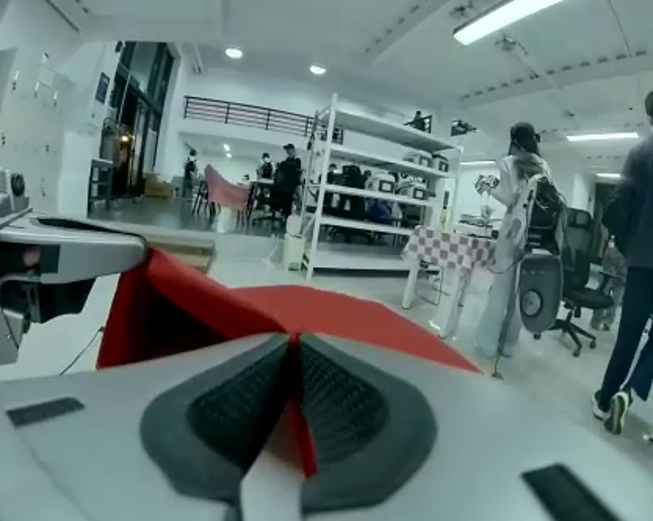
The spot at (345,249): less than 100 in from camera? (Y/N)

N

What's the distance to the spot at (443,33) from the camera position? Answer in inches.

71.6 in

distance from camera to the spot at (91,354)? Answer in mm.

842 mm

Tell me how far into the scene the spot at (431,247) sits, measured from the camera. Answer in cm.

190.7 cm

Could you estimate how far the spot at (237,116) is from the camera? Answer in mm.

4402 mm

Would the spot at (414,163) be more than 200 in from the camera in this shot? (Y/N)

N

